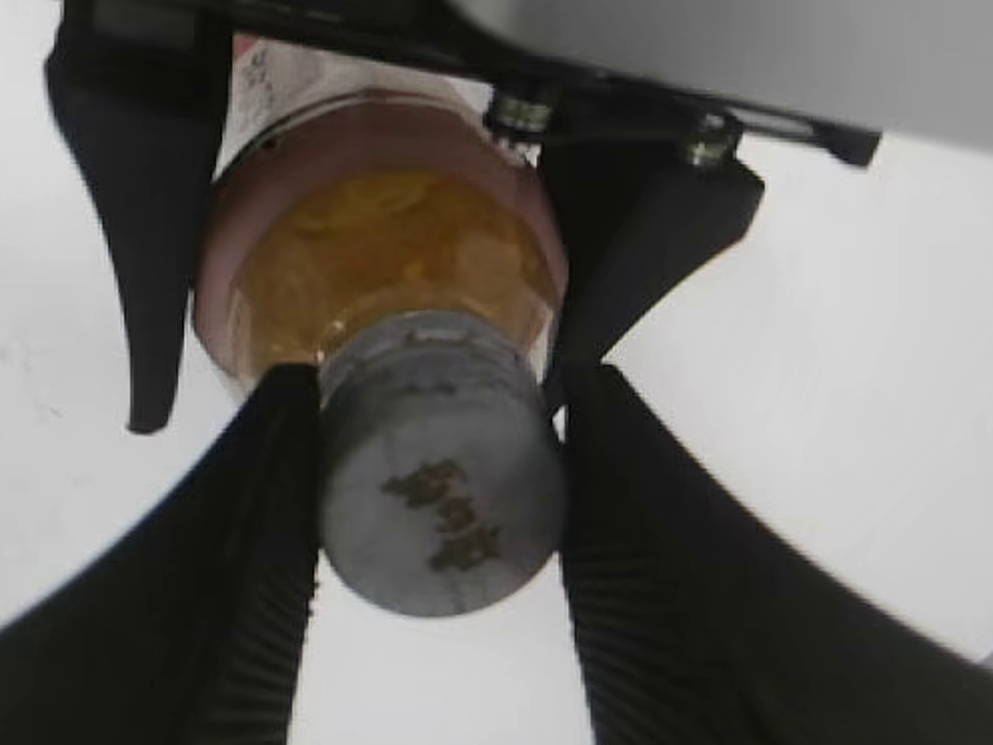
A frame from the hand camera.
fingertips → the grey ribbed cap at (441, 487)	1 inch.
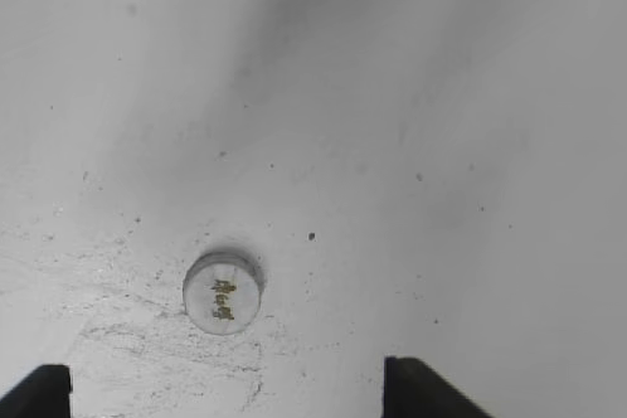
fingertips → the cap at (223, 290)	4 inches.
